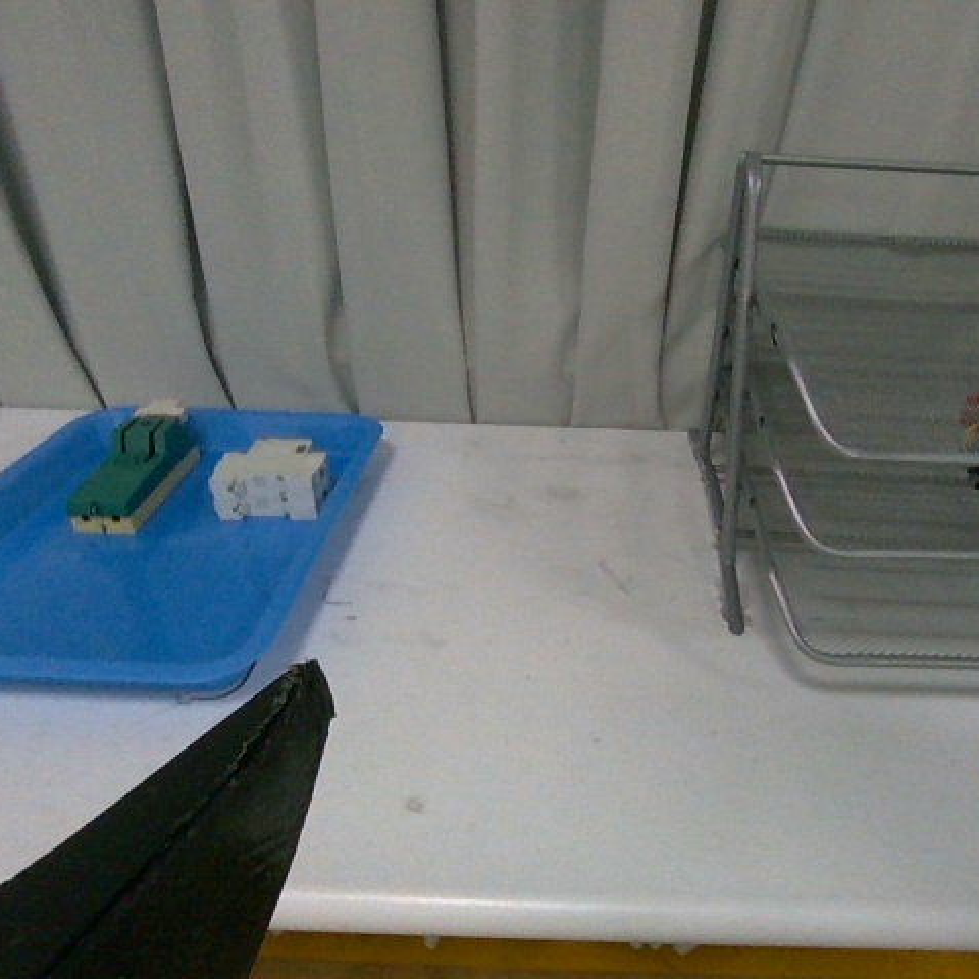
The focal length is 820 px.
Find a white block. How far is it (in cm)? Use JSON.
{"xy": [270, 482], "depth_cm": 59.3}
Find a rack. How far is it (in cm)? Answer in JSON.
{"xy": [737, 408], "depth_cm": 50.7}
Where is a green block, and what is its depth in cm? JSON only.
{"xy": [131, 470], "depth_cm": 60.6}
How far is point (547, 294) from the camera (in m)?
0.677
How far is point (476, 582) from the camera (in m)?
0.546
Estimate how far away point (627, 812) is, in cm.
39.1
